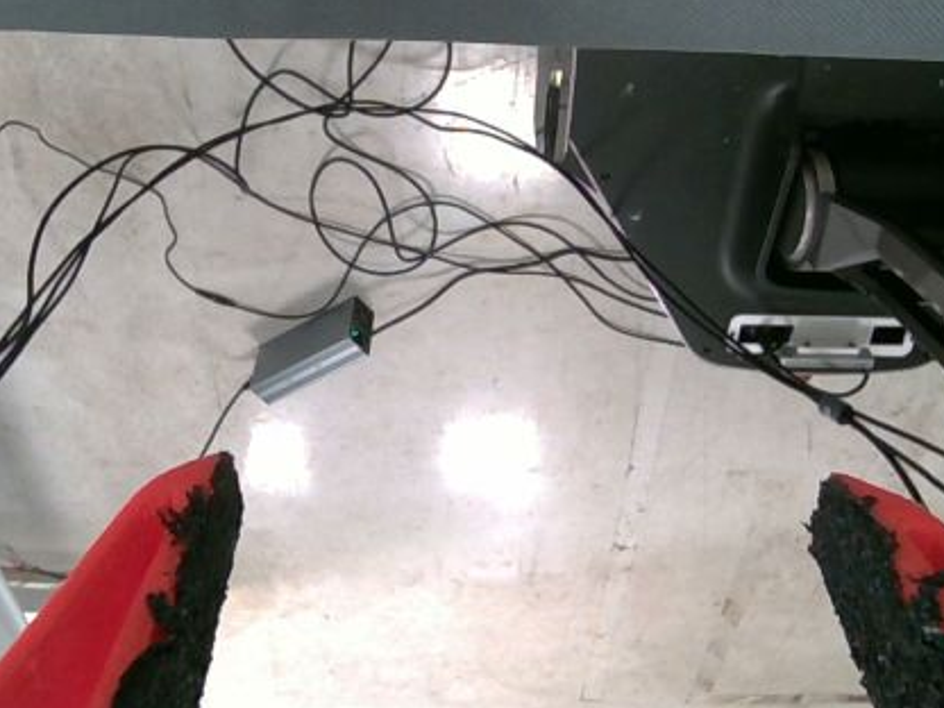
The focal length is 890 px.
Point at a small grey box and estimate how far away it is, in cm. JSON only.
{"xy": [327, 341], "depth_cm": 135.6}
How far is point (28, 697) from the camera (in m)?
0.06
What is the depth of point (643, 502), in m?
1.73
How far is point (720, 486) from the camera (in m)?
1.69
